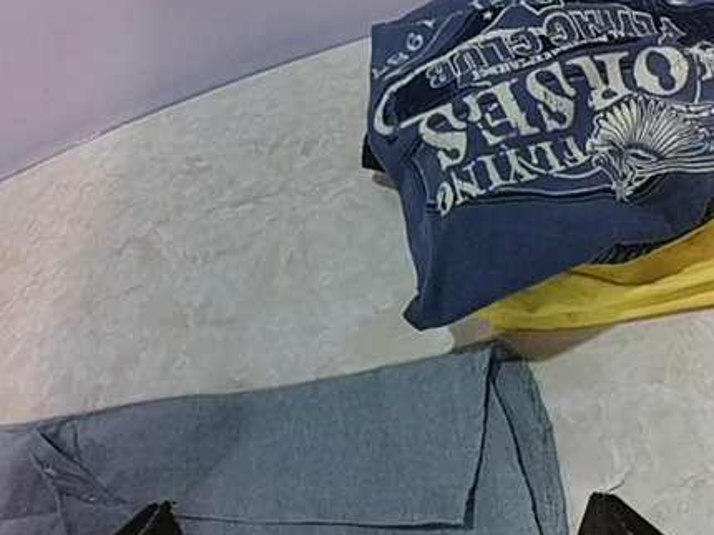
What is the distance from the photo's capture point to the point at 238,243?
1.479 ft

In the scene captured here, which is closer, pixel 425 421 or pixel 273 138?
pixel 425 421

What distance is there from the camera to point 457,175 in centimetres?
28.0

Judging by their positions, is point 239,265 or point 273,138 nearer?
point 239,265

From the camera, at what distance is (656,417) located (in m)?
0.265

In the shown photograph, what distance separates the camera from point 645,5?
0.301 metres

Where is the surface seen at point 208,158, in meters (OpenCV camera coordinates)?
(-0.145, -0.105, 0.532)

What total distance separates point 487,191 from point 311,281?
0.170 m

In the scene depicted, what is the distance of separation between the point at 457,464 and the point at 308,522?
0.301 feet

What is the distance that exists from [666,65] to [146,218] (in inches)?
17.90

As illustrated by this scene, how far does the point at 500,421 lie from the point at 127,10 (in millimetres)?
544

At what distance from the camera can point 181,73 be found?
23.96 inches

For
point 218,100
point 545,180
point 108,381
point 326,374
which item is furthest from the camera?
point 218,100

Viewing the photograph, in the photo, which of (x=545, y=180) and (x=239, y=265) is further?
(x=239, y=265)

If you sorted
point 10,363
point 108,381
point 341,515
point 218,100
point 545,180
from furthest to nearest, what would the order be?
point 218,100
point 10,363
point 108,381
point 341,515
point 545,180

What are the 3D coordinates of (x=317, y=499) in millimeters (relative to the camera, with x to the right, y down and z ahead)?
(-23, 133, 308)

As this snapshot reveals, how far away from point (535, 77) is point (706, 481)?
0.232 m

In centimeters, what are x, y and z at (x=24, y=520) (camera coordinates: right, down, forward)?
(-25.5, 19.5, 35.3)

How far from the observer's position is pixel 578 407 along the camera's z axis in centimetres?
28.6

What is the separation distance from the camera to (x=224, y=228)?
0.468 metres

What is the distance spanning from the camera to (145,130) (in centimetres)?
61.5

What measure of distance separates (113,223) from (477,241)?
407 millimetres

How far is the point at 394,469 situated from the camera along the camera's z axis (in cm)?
30.3
